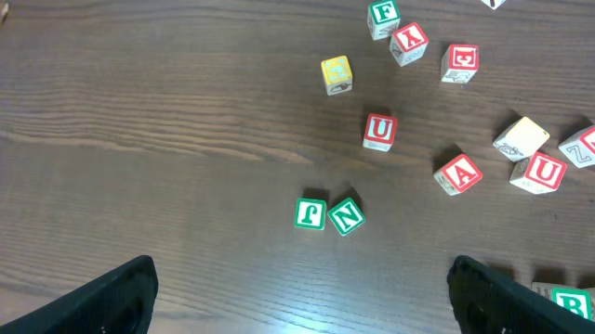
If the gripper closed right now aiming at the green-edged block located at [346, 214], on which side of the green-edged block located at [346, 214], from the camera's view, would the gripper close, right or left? left
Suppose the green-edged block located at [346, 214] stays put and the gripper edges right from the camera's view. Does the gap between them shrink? yes
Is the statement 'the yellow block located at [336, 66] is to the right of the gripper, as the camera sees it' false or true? true
